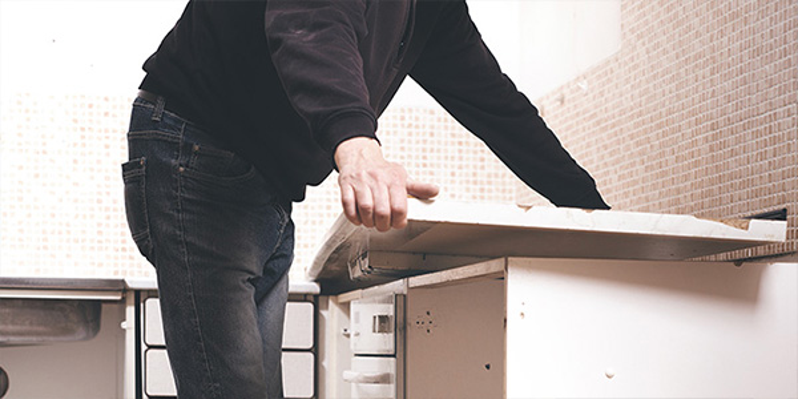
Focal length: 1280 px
The jeans pocket at 137,204 nearer to the lens than the jacket cuff at 346,131? (Y/N)
=> N
which is nearer, the spot at 700,96 or the white countertop at 535,236
Reply in plain English.
=> In this photo, of the spot at 700,96 and the white countertop at 535,236, the one closer to the camera is the white countertop at 535,236.
Give me the direct distance from the spot at 593,303 to the jeans pocket at 137,204. (in meters) Reply in plain English.
=> The actual distance between the spot at 593,303 and the jeans pocket at 137,204 is close to 0.8 metres.
Tell me which of the spot at 178,230 and the spot at 593,303 sits nearer to the lens. Reply in plain English.
=> Looking at the spot at 178,230 and the spot at 593,303, the camera sits closer to the spot at 593,303.
At what distance from the camera does the spot at 241,250 appear in meters? Reply in plain English.
=> Along the camera's viewing axis, the spot at 241,250 is 2.2 metres out.
What is the direct line distance between the white countertop at 535,236 and the jacket cuff at 346,131 in meters? Reply in plain English.
=> The distance from the white countertop at 535,236 to the jacket cuff at 346,131 is 0.3 metres.
